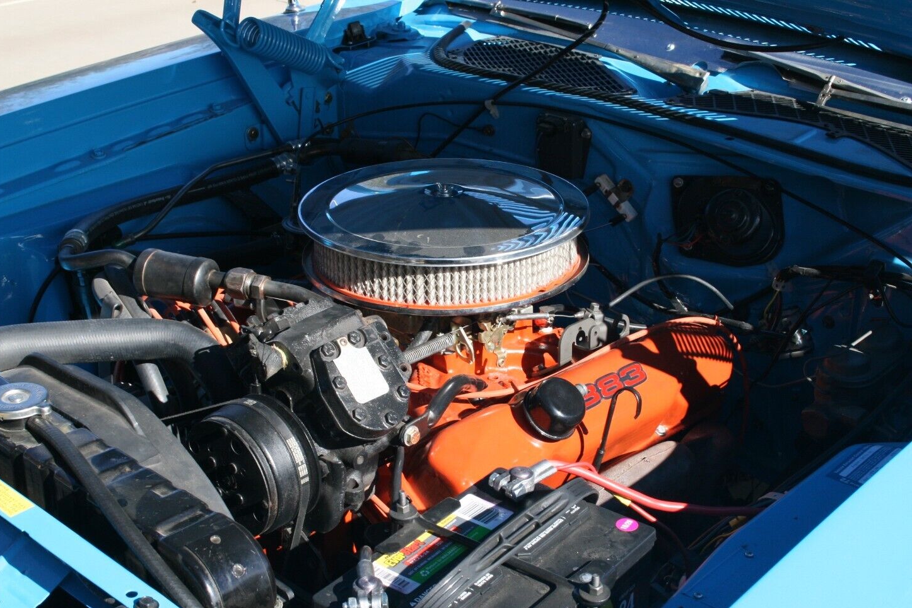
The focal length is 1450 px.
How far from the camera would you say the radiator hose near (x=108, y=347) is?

149.9 cm

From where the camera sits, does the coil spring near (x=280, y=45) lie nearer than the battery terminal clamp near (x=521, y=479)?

no

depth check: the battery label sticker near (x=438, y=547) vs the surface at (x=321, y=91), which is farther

the surface at (x=321, y=91)

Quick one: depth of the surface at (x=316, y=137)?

202.2 cm

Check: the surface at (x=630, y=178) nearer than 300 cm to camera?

yes

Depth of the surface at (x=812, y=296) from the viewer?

170.8 cm

